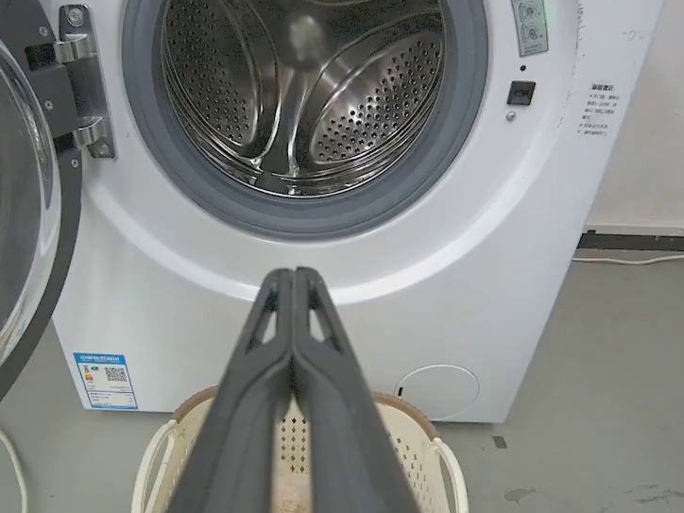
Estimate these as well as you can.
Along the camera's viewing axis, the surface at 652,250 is 1171 millimetres out.
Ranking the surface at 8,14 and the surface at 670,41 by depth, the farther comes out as the surface at 670,41.
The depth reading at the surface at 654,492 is 634 millimetres.
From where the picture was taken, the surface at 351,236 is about 521 millimetres away.
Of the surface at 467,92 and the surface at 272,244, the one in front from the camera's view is the surface at 467,92.
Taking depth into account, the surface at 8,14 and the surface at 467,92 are 383 millimetres apart.
